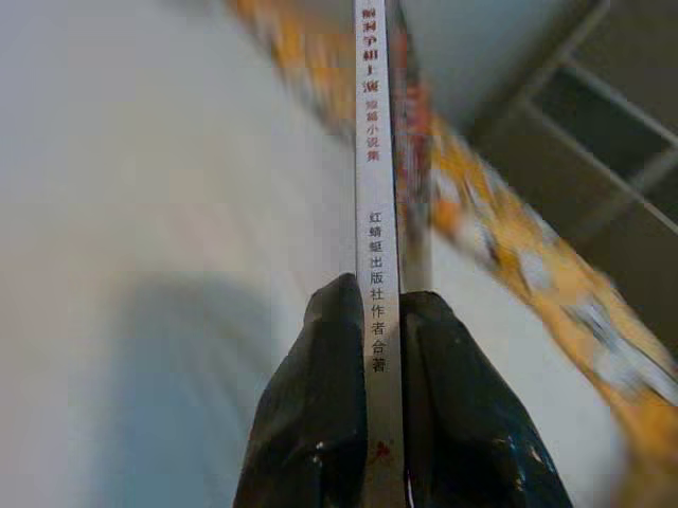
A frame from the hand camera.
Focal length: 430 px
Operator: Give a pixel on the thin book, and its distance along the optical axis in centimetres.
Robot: (378,213), 10.0 centimetres
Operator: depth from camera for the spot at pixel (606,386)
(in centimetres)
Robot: 67.4
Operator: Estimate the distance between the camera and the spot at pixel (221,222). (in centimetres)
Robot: 44.1
